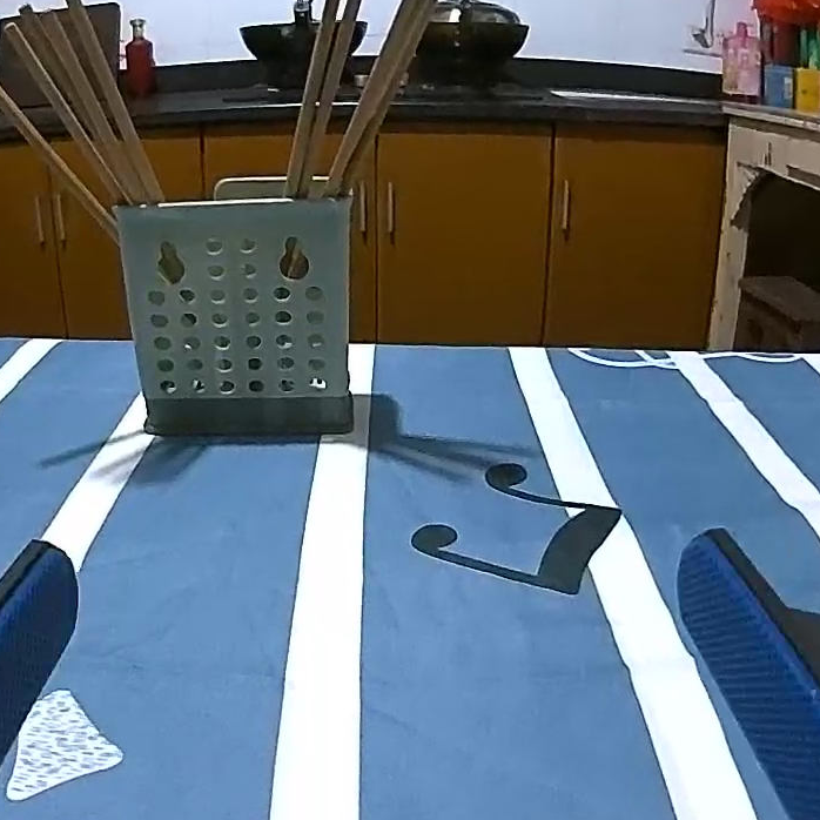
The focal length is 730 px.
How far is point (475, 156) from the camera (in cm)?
151.8
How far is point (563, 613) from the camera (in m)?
0.288
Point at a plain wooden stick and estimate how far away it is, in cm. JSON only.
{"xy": [298, 183], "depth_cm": 38.2}
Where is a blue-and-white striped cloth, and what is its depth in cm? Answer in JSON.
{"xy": [331, 804], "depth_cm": 20.0}
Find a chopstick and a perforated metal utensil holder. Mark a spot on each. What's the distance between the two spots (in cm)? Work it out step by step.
Chopstick: at (83, 34), depth ≈ 32.1 cm
Perforated metal utensil holder: at (234, 284), depth ≈ 40.2 cm
Gap in the image plane ≈ 14.0 cm
Depth gap = 40.2 − 32.1 = 8.1 cm
Distance = √(gap in the image plane² + depth gap²) = √(14.0² + 8.1²) = 16.2 cm
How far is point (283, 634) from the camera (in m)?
0.276
